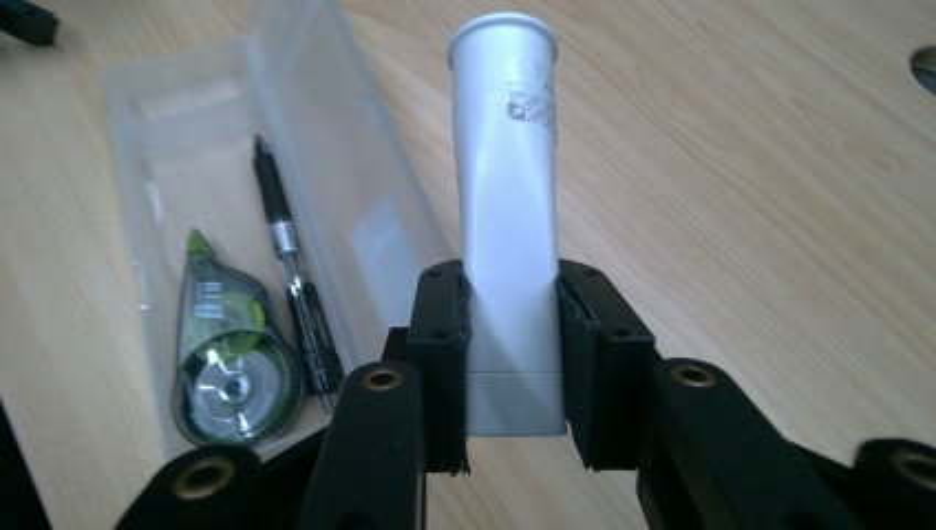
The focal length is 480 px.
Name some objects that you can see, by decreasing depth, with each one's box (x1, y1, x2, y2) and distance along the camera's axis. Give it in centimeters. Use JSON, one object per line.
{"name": "clear plastic case", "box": [104, 0, 455, 457], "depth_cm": 25.4}
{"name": "black pen", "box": [254, 135, 340, 415], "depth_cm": 20.4}
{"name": "green correction tape", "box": [174, 230, 305, 444], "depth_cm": 18.9}

